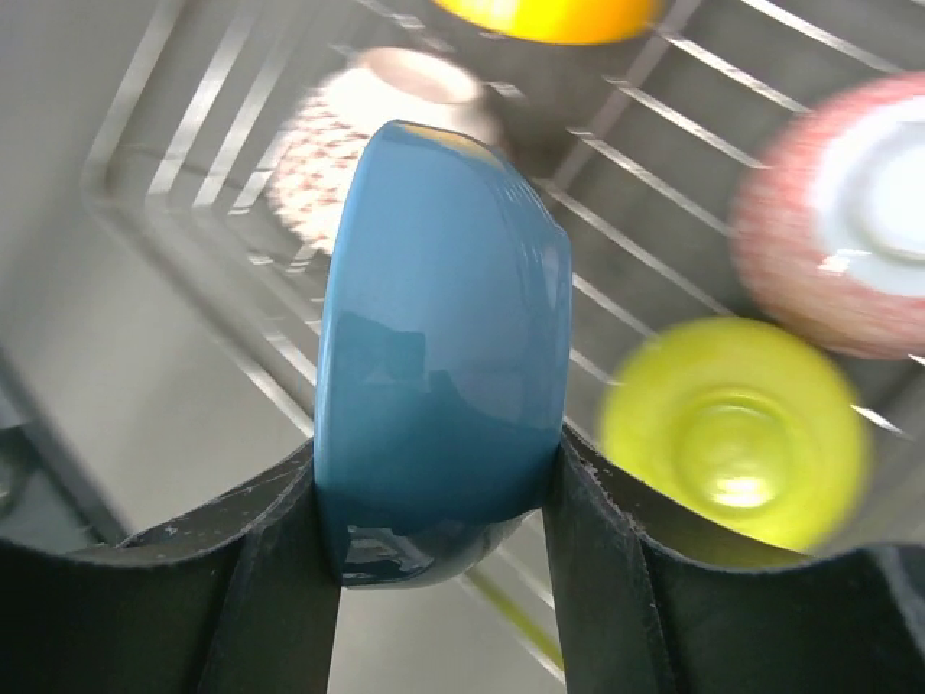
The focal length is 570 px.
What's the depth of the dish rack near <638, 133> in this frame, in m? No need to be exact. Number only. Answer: 0.30
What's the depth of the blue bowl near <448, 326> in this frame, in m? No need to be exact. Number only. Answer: 0.10
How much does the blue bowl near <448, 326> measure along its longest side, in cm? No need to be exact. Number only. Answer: 9
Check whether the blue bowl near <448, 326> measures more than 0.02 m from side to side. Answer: yep
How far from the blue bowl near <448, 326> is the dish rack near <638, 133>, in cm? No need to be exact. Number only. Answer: 25
